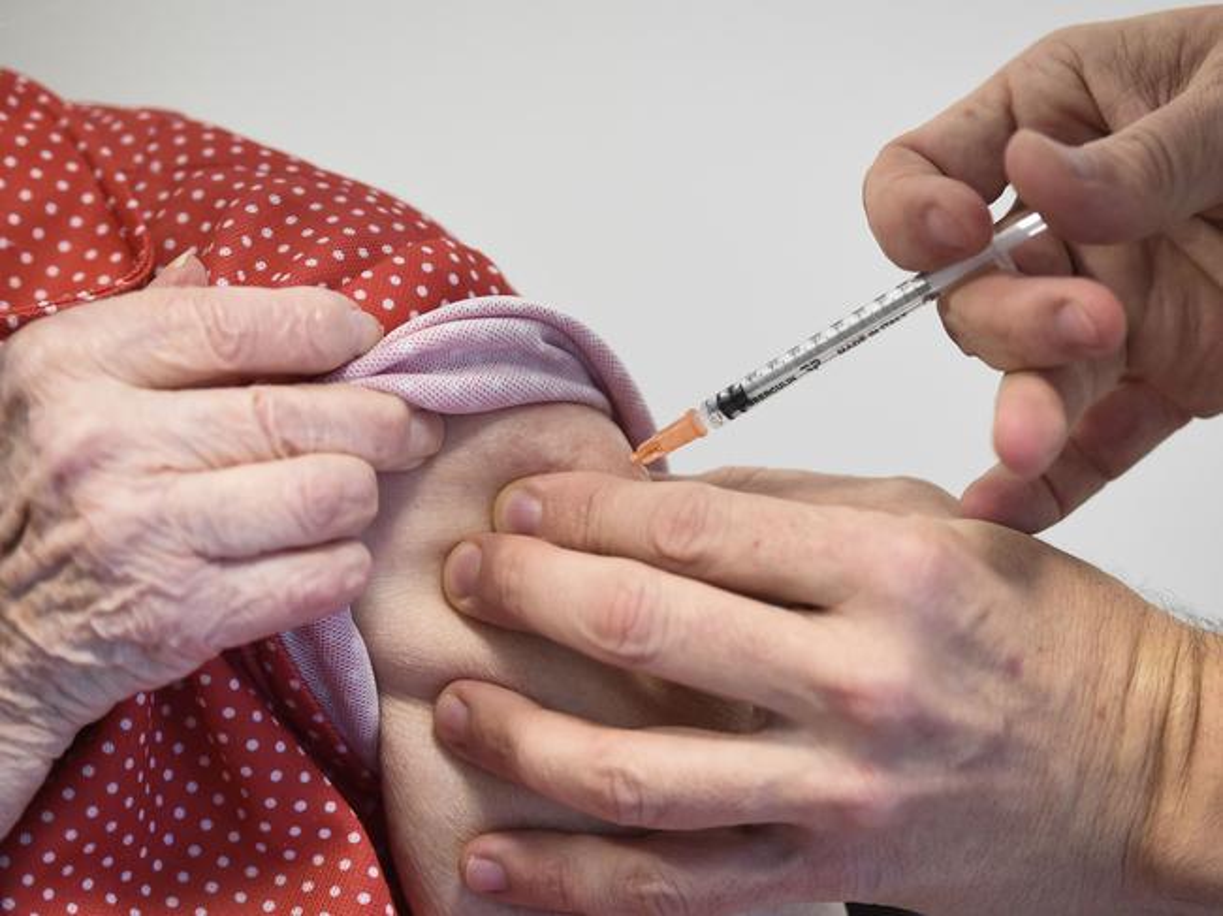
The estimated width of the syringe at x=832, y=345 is 0.6 cm.
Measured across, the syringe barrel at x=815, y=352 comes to 0.6 cm.
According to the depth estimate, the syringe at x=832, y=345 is 48.0 cm from the camera.
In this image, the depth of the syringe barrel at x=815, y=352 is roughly 48.0 cm.
